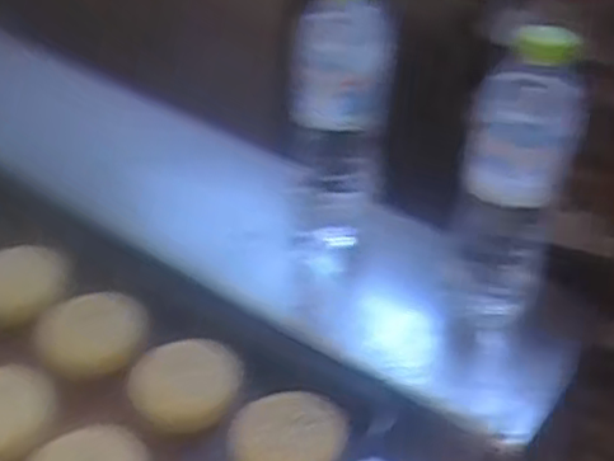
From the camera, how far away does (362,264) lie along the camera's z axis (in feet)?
2.331

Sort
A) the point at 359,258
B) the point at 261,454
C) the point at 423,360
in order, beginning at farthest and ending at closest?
1. the point at 359,258
2. the point at 423,360
3. the point at 261,454

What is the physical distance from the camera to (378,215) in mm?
718

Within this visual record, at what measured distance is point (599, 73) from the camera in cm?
59.5

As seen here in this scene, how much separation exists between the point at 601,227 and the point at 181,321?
1.304 feet

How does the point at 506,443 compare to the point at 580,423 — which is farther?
the point at 580,423

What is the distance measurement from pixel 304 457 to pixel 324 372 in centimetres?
6.5

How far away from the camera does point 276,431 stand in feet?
1.871

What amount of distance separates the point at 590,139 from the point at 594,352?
0.220m

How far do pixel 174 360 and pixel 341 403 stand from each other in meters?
0.127

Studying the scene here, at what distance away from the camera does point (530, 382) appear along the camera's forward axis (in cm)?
61.2

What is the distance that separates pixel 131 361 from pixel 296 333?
0.123m

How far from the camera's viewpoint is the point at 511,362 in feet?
2.060

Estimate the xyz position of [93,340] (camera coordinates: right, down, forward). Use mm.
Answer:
(-161, 84, 639)

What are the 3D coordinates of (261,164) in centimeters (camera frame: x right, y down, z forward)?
(-4.1, -5.9, 75.1)

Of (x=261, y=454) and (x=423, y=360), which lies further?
(x=423, y=360)

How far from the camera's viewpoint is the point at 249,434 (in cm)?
57.3

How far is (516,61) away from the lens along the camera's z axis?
1.795ft

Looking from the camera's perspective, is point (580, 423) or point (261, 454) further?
point (580, 423)

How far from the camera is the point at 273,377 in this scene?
61.0cm

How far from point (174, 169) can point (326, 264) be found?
0.683 feet

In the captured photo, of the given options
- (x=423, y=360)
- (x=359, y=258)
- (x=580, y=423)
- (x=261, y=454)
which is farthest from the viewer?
(x=580, y=423)

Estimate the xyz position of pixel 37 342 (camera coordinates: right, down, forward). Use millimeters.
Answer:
(-211, 88, 663)
